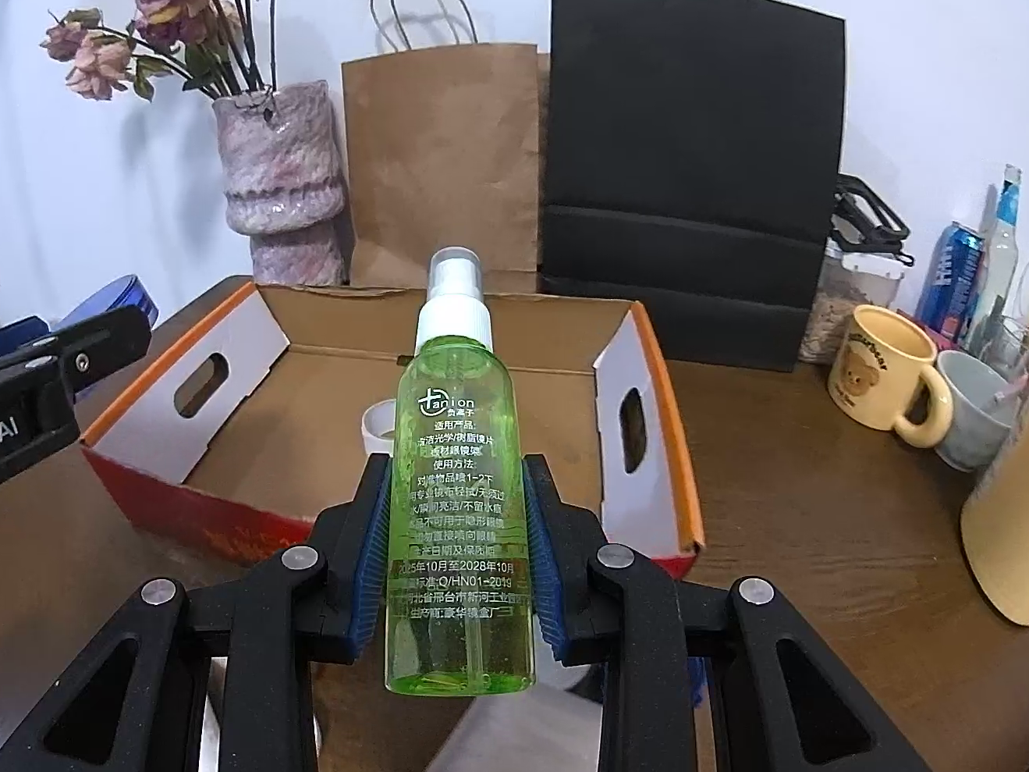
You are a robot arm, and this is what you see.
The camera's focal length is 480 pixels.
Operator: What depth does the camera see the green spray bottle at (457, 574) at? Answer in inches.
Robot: 3.3 inches.
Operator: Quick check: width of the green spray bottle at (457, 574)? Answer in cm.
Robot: Best guess: 2.8 centimeters.
